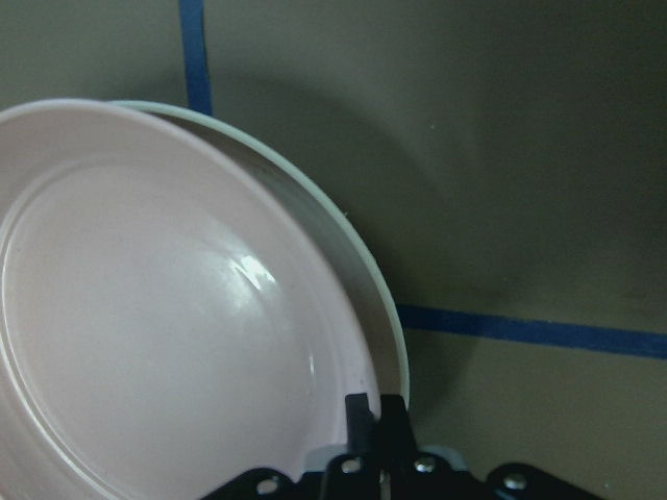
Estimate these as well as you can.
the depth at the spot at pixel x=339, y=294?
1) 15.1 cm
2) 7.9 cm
1
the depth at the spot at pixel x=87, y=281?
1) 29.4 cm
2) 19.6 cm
2
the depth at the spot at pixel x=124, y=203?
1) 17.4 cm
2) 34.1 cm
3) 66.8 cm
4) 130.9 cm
1
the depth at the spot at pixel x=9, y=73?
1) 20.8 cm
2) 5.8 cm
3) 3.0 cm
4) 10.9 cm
1
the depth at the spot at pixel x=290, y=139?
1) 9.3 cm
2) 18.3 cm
2
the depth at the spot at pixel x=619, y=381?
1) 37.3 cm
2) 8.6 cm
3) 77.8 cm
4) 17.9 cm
4
